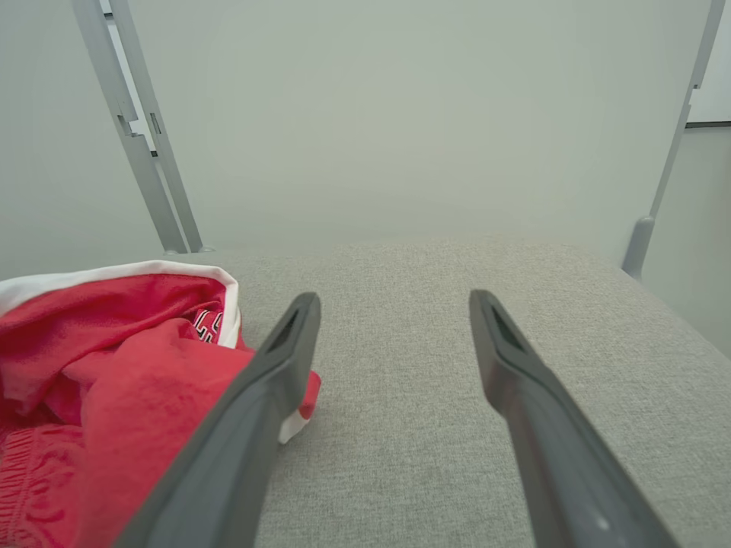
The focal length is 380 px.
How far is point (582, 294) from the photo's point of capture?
0.348 metres

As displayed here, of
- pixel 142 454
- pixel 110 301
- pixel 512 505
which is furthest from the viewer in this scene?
pixel 110 301

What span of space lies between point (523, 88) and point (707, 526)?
67.9 cm

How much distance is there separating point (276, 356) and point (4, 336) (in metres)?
0.213

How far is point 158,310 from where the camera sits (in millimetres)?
251

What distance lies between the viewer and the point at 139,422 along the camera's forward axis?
0.172 m

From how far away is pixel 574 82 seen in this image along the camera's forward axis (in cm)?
65.6

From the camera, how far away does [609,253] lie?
32.81 inches

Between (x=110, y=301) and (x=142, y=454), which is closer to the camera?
(x=142, y=454)

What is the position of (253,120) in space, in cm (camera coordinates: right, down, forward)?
(-19.9, -27.4, 67.1)

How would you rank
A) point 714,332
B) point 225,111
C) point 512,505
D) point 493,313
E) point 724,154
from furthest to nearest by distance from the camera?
point 724,154 > point 714,332 > point 225,111 > point 512,505 > point 493,313

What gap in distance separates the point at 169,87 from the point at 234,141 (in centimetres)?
13.1

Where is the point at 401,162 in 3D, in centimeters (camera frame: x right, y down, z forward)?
(6.9, -21.4, 71.6)

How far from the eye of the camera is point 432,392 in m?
0.254

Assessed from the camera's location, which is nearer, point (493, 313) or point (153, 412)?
point (493, 313)

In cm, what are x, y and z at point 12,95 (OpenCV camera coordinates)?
(-60.3, -30.5, 62.8)

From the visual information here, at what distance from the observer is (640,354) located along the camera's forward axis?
27.8 centimetres

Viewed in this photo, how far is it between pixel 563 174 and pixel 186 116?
0.725m

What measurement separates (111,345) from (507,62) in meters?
0.705

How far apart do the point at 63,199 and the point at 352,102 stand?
58.3 cm

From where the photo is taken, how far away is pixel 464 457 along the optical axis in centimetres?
21.4

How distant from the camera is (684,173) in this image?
2179mm

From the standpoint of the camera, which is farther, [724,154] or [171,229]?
[724,154]
